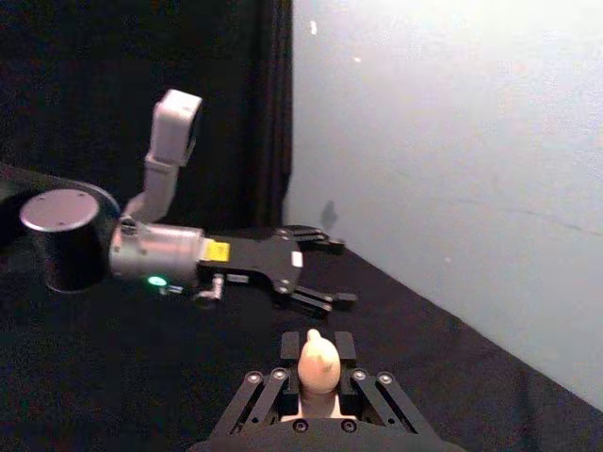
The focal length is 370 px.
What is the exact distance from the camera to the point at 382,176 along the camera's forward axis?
66.8 centimetres

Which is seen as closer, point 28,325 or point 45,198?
point 45,198

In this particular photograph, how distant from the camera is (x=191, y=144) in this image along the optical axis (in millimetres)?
285

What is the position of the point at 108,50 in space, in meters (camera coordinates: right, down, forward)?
(-0.404, -0.374, 0.780)

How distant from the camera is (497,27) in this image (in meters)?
0.45

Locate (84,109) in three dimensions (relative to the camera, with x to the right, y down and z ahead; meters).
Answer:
(-0.463, -0.251, 0.792)

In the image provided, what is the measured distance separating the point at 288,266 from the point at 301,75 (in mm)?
675

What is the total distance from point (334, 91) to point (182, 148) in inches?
22.97

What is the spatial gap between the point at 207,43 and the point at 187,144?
28.08 inches

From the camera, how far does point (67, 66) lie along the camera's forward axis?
757 millimetres

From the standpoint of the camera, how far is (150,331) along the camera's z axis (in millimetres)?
454

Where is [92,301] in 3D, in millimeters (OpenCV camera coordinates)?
(-284, 104, 506)

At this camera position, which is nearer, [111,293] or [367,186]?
[111,293]

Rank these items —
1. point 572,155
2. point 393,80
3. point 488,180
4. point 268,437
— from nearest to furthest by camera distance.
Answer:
point 268,437 → point 572,155 → point 488,180 → point 393,80

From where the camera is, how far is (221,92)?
0.91m

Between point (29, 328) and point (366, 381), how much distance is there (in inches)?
18.44

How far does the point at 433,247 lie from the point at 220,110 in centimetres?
61.7

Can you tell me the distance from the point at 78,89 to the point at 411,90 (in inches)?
26.61

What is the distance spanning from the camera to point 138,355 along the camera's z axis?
0.41m

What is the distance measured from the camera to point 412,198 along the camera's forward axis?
60.9 cm

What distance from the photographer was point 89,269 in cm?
33.3

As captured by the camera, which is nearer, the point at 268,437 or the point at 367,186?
the point at 268,437

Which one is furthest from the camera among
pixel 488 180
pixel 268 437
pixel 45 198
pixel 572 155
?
pixel 488 180
